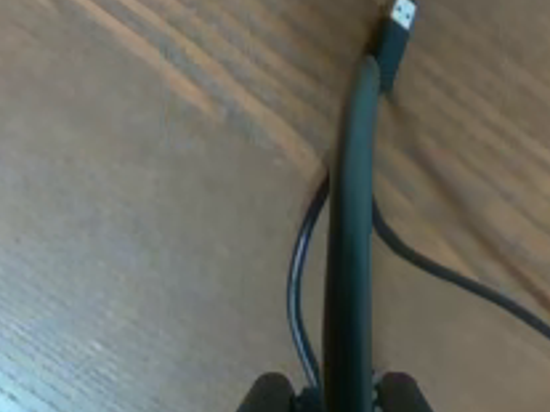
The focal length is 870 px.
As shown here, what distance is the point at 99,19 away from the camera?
0.34 m

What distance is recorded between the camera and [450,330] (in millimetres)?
358

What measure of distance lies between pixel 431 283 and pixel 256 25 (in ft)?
0.42

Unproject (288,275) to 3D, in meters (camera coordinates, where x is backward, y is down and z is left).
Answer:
(-0.349, 0.027, -0.006)

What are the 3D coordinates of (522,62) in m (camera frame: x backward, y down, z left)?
(-0.366, -0.063, -0.108)

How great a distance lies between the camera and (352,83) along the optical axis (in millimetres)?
349

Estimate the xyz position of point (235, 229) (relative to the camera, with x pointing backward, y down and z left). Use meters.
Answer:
(-0.346, 0.009, 0.015)

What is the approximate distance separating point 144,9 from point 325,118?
84 millimetres

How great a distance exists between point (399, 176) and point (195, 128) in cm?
8.6

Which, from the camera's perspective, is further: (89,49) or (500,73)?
(500,73)

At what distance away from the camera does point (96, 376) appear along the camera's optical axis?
33.7cm

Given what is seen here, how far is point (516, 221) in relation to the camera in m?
0.36

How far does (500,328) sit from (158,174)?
0.508 feet

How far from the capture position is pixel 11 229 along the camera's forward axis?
333 millimetres

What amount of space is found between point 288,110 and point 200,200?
0.05 meters

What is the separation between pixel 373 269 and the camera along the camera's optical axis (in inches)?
13.91

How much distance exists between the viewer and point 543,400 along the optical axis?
364 mm

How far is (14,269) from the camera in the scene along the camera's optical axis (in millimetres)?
333

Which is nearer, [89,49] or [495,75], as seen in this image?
[89,49]

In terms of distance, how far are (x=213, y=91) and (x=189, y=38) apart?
0.92 inches
